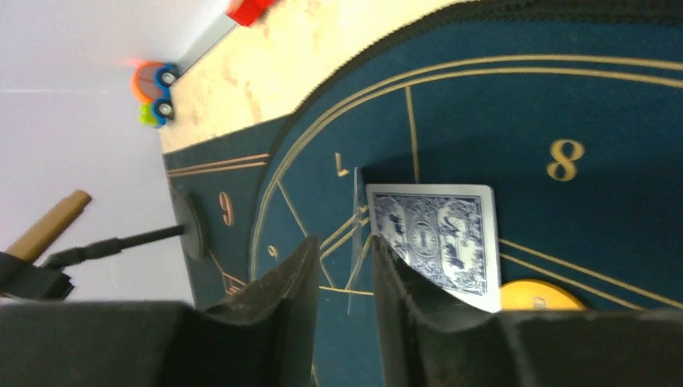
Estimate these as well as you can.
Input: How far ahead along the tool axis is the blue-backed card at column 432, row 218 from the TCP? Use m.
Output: 0.041
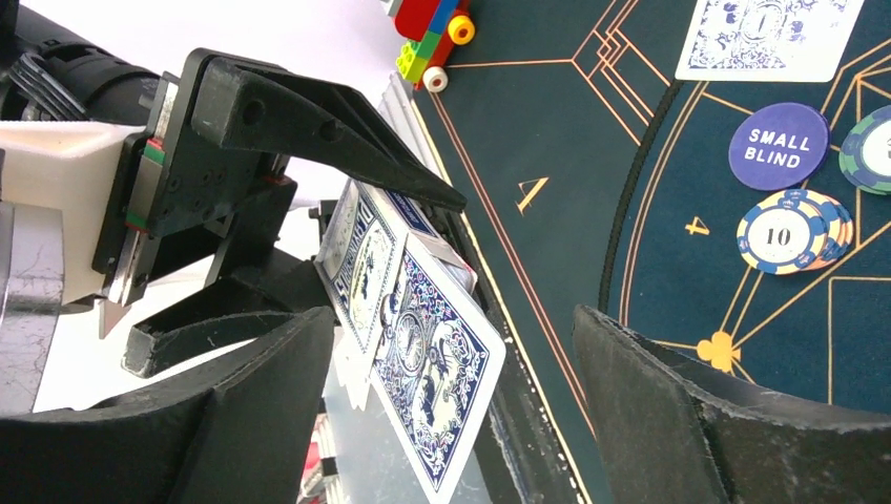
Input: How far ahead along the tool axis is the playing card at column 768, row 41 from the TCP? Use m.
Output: 0.180
